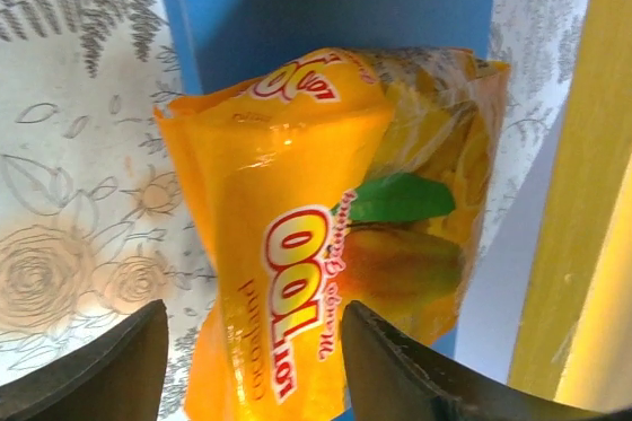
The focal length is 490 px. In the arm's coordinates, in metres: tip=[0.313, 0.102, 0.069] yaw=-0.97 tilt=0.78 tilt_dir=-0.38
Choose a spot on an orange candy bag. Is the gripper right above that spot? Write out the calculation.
Orange candy bag: at (304, 234)
Spot straight below the gripper: (253, 310)
Error right in the image: about 0.011 m
Error up in the image: about 0.026 m
Image right, in the arm's axes = (cos(yaw), sin(yaw)) = (cos(-0.97), sin(-0.97)) = (0.565, -0.825)
Image up, in the arm's axes = (-sin(yaw), cos(yaw)) = (0.825, 0.565)
Move = error right * image right + error up * image up = 0.011 * (0.565, -0.825) + 0.026 * (0.825, 0.565) = (0.028, 0.006) m
Goal = tip + move = (0.313, 0.102) + (0.028, 0.006) = (0.341, 0.108) m
Length of the move = sqrt(0.028^2 + 0.006^2) = 0.029 m
Lined up (within 0.02 m)? 0.029 >= 0.02, so no
